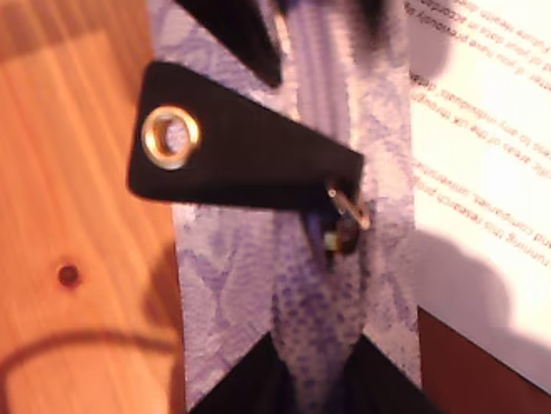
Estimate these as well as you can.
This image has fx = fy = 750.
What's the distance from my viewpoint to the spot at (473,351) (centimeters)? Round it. 19 cm
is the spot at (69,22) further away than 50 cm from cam no
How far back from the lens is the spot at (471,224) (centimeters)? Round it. 20 cm
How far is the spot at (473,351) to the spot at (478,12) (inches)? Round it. 4 in
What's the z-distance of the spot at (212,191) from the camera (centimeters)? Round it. 11 cm
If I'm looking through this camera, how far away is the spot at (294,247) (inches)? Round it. 4 in
